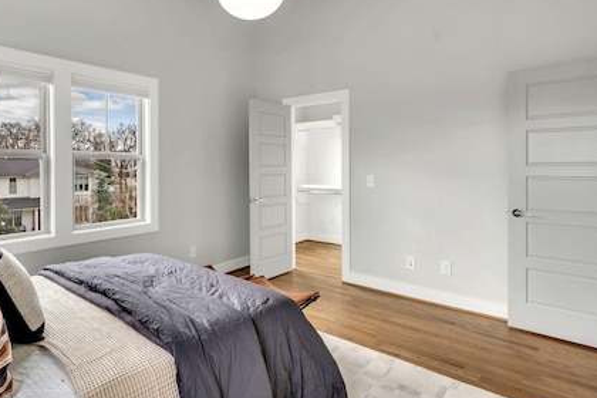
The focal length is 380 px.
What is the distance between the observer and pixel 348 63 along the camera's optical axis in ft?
12.9

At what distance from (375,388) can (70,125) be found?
2.88m

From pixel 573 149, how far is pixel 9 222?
13.7 feet

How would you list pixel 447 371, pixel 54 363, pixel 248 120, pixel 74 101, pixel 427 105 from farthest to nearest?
1. pixel 248 120
2. pixel 427 105
3. pixel 74 101
4. pixel 447 371
5. pixel 54 363

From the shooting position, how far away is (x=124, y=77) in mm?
3184

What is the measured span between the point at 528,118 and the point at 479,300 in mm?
1523

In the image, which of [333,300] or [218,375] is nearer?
[218,375]

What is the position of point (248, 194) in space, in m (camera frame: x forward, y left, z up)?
(4.56, 0.63, 0.08)

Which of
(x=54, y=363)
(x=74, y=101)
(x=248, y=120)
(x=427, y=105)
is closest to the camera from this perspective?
(x=54, y=363)

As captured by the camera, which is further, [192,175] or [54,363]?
[192,175]

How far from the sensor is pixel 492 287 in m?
3.41

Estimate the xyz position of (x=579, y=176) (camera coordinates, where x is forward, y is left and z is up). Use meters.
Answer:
(2.92, -1.93, 0.17)

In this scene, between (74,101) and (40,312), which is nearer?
(40,312)

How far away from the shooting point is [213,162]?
4089mm

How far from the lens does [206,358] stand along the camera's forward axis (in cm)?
142

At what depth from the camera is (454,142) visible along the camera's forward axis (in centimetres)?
345

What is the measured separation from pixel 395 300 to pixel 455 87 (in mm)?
1975

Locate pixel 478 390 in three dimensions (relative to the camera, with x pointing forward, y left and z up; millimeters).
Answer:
(2329, -965, -1038)

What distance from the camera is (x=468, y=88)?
3.35 meters

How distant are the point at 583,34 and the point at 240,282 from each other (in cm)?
296

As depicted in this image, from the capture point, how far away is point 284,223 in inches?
177

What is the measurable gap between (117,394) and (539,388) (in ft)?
7.59

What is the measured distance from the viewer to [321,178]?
644 centimetres
